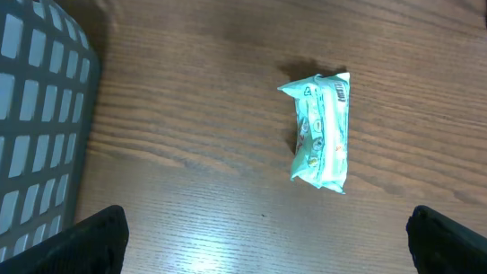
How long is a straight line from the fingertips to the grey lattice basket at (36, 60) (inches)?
7.4 inches
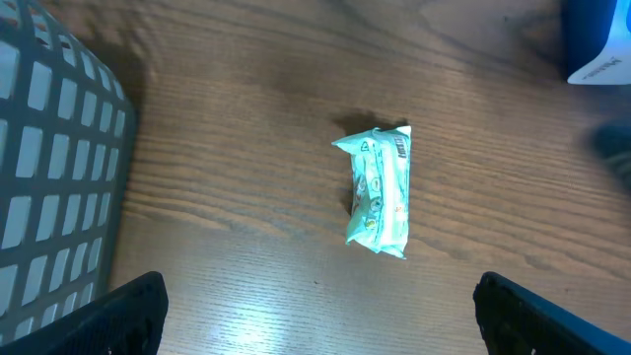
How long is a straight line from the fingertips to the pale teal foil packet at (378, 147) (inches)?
8.1 inches
